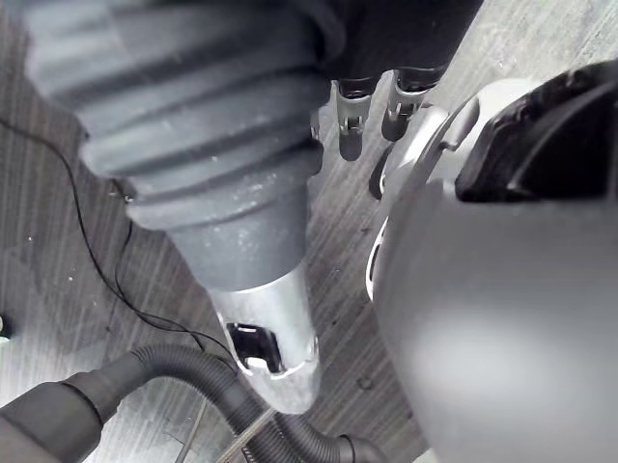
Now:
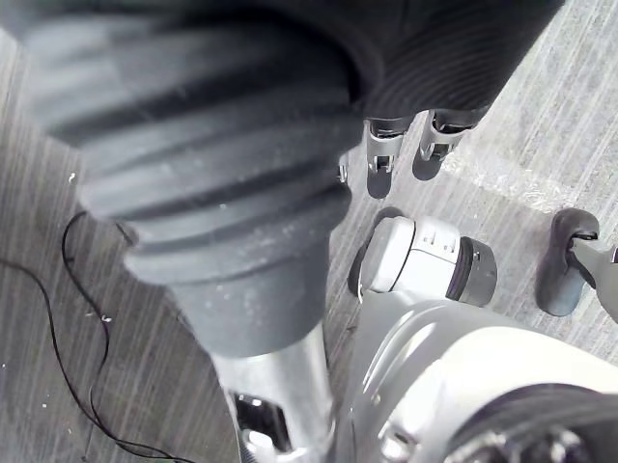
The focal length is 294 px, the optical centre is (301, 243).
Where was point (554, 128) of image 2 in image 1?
out of view
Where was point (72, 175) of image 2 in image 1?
hidden
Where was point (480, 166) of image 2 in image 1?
hidden
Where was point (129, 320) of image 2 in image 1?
hidden
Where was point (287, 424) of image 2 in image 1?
moved
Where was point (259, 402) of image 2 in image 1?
moved
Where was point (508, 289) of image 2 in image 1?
hidden
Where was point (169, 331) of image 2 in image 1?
hidden
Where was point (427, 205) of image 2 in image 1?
hidden
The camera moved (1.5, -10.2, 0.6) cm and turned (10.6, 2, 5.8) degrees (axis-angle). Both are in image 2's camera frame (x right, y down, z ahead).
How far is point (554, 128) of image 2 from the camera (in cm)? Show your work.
Same point in image 1: out of view, so can't triangulate
Depth ≈ 50.0 cm
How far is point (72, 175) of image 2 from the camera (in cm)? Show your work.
Same point in image 1: hidden, so can't triangulate
Depth ≈ 59.5 cm
